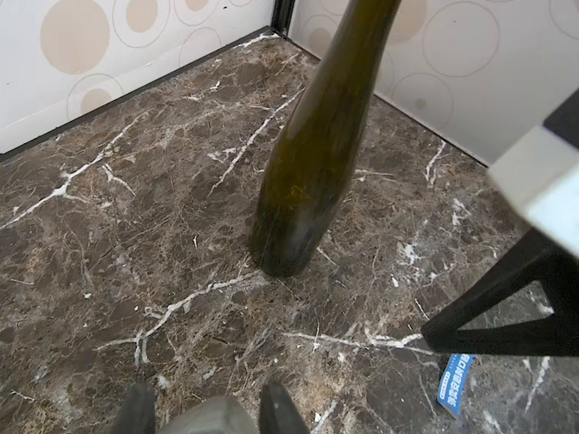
What depth would a depth sensor at the camera report for the spot at pixel [173, 418]?
a: 33.0 cm
b: 59.5 cm
a: 33.0 cm
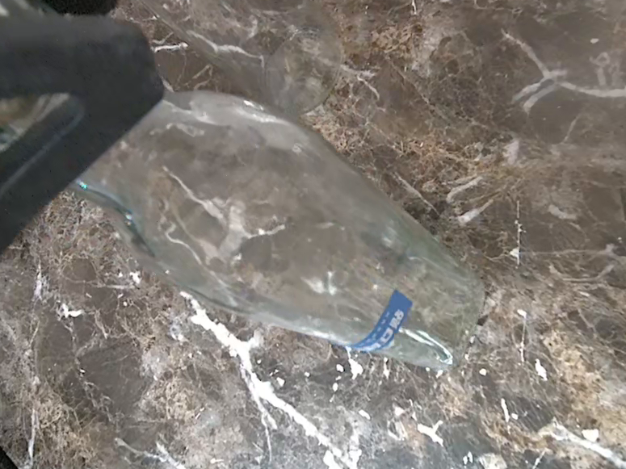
What depth would a depth sensor at the camera report for the spot at pixel [368, 34]?
a: 66.5 cm
b: 22.1 cm
c: 115.4 cm
d: 38.3 cm
d: 38.3 cm
